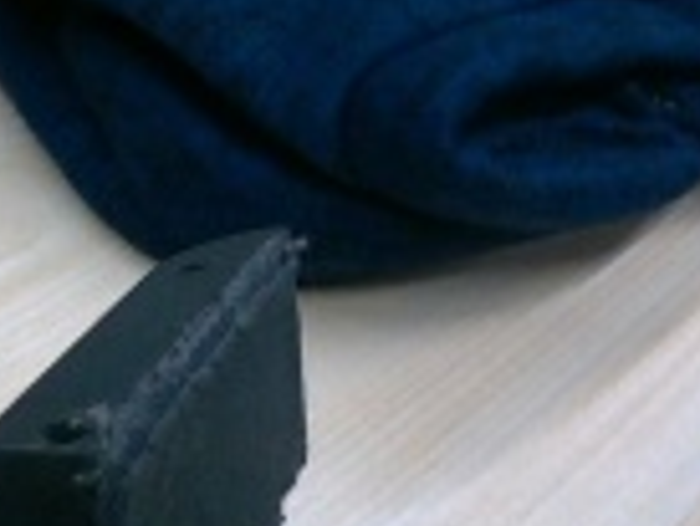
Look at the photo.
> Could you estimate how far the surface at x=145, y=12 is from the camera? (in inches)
7.8 in
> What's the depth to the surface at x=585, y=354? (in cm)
21.0 cm
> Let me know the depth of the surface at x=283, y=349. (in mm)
95 mm
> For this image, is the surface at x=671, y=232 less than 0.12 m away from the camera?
No
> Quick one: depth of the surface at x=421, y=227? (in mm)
199 mm
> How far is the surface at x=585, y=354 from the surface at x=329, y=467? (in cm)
5.4 cm
